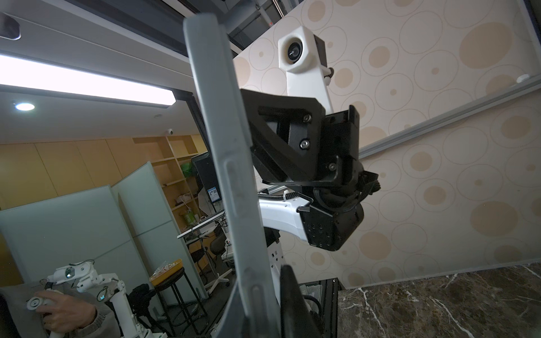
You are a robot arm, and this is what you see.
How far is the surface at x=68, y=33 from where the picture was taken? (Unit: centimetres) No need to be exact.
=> 153 centimetres
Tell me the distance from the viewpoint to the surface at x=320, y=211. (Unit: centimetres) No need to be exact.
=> 24 centimetres
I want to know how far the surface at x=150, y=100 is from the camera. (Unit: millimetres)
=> 630 millimetres
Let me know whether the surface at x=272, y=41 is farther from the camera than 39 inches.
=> no
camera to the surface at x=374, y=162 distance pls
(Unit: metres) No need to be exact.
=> 0.65 metres
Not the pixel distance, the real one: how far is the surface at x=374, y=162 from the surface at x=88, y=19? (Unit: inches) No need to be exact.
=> 89 inches
